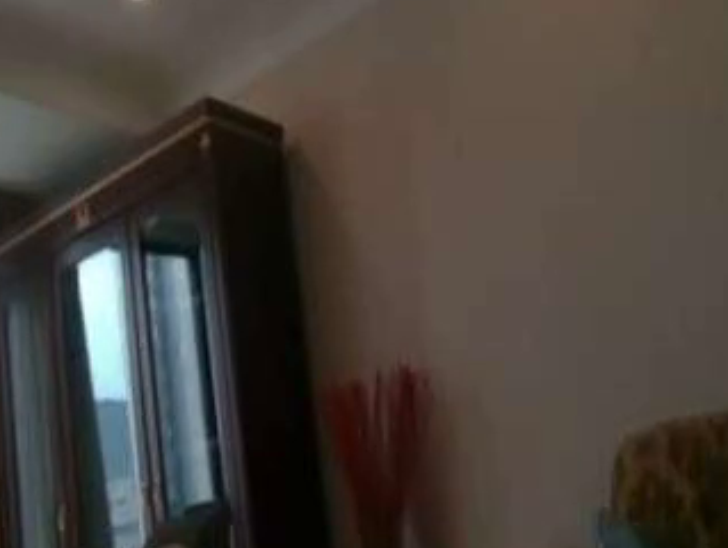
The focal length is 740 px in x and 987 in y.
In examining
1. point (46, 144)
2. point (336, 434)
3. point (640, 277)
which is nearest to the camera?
point (640, 277)

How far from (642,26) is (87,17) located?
6.799 feet

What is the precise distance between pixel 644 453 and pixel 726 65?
0.85 meters

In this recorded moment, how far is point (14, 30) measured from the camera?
2.87m

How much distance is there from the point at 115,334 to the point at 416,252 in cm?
121.6

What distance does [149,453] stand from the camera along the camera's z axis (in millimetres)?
2717

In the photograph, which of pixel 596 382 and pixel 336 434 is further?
pixel 336 434

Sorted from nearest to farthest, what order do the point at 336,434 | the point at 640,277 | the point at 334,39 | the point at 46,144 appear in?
the point at 640,277 → the point at 336,434 → the point at 334,39 → the point at 46,144

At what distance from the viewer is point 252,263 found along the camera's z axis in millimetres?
2683

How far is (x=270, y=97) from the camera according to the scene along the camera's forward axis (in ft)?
9.92

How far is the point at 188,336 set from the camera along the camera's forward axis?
268.2 cm

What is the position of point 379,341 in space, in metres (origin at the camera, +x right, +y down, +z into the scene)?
(0.060, 0.179, 2.649)

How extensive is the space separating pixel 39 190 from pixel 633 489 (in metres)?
3.03

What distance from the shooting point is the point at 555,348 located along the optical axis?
2.28 m

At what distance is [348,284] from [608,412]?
1.00 meters

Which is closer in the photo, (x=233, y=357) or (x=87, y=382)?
(x=233, y=357)

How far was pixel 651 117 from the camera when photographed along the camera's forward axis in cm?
216.1

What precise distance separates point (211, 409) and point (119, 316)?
0.55 meters

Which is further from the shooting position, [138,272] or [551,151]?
[138,272]

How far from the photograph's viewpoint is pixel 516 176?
7.837 feet

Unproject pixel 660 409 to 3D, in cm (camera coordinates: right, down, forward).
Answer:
(83.9, 28.7, 208.8)

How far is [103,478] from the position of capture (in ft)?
9.54

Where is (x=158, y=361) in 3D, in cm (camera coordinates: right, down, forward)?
(-75.9, 24.4, 275.7)
